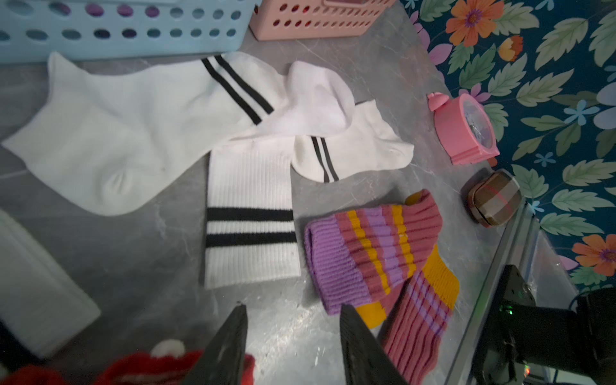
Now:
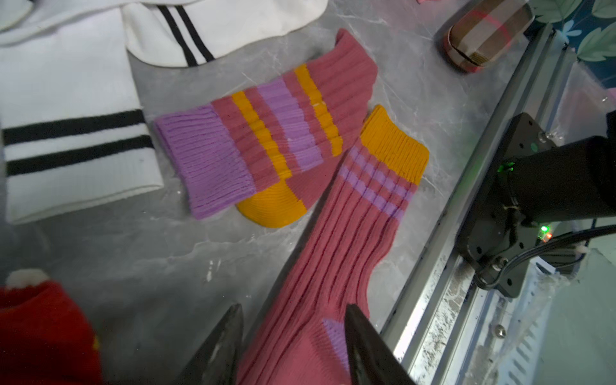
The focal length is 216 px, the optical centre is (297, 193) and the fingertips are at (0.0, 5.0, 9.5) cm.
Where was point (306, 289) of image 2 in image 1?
out of view
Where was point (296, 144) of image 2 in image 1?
[389, 264]
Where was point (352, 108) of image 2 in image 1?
[425, 246]
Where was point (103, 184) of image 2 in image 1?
[263, 266]
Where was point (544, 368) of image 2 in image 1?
out of view
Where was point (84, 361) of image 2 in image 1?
out of view
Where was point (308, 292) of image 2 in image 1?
out of view
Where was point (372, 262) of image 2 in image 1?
[424, 373]
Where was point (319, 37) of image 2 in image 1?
[396, 176]
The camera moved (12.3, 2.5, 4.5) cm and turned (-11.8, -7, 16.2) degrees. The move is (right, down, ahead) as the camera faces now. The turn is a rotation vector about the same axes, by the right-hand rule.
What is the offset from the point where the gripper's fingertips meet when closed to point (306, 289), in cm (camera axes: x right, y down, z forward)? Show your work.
Match in image 1: out of view, so can't triangulate
Estimated depth ≈ 15.1 cm
Right of the camera ≈ 0.6 cm
Down from the camera ≈ 6.3 cm
From the fingertips = (right, down, depth) - fingertips = (0.6, 6.3, 15.1) - (0.0, 5.0, 9.5) = (0.6, 1.3, 5.6) cm
If I closed now, would that point be between the fingertips? no
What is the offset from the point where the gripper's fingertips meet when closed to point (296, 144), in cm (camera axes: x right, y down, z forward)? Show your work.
Match in image 1: (389, 264)
Lens distortion: small
With the camera's turn undone = (389, 264) rotated by (11.8, 7, -16.2) degrees = (429, 188)
Parallax in x = 429 - 296 = 133 px
Pixels from centre = 429 - 297 = 132 px
Depth = (focal length × move right - pixels from centre × move ahead) / parallax = (216 × 12.3 - 132 × 4.5) / 133 = (2656.8 - 594) / 133 = 2062.8 / 133 = 15.5 cm
Right of the camera ≈ -0.1 cm
Down from the camera ≈ -3.3 cm
From the fingertips = (right, down, depth) - fingertips = (-0.1, -3.3, 15.5) - (0.0, 5.0, 9.5) = (-0.1, -8.3, 6.0) cm
If I closed now, would that point be between the fingertips? no
